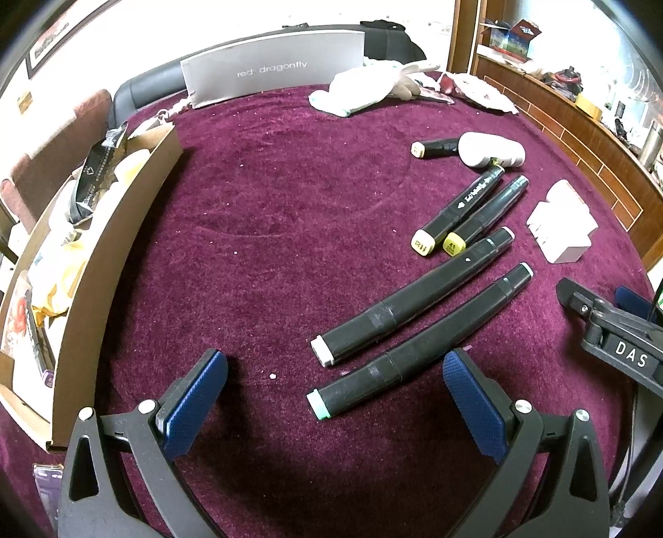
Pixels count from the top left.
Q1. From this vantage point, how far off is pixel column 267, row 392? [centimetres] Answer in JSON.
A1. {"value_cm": 10.2}

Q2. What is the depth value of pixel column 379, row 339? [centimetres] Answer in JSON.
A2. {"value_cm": 11.3}

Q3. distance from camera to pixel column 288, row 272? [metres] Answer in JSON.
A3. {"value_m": 0.136}

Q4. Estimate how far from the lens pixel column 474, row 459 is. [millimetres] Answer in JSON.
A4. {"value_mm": 81}

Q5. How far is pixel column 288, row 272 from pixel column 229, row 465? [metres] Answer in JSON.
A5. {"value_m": 0.103}

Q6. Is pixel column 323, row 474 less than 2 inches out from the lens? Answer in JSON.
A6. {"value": false}

